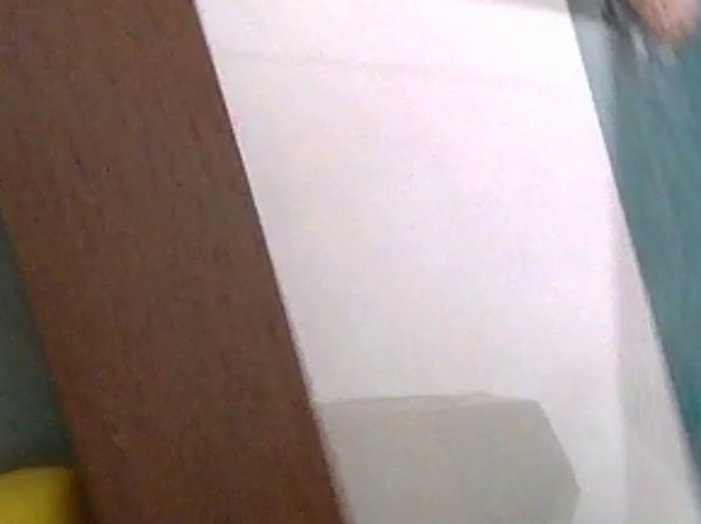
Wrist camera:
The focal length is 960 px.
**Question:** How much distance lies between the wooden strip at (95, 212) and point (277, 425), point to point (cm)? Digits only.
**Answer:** 2.6

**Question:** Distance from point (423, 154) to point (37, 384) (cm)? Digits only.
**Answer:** 4.8

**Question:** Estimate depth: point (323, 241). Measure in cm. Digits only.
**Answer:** 10.7

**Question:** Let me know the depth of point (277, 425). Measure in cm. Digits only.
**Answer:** 9.3

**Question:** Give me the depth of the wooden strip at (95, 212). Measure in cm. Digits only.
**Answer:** 8.8

